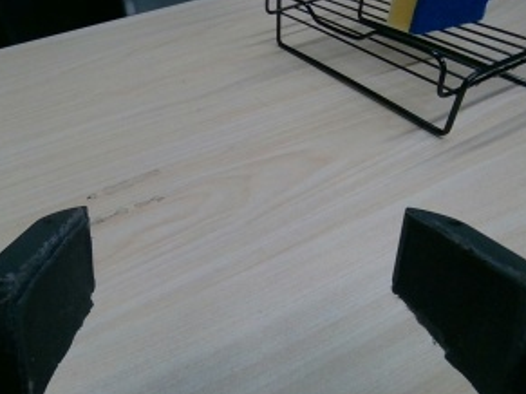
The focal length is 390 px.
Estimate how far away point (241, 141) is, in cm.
28.8
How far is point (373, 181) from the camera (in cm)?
24.7
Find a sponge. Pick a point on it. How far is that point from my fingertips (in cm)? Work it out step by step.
Where the fingertips would meet: pixel (243, 230), depth ≈ 11.4 cm
Sponge: pixel (440, 6), depth ≈ 30.8 cm
Forward = object depth - fingertip depth = 30.8 - 11.4 = 19.4 cm
Right of the fingertips ≈ 17.2 cm
Down from the fingertips ≈ -16.4 cm
Straight-line distance = √(forward² + right² + down²) = √(19.4² + 17.2² + (-16.4)²) = 30.7 cm
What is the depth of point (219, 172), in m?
0.267
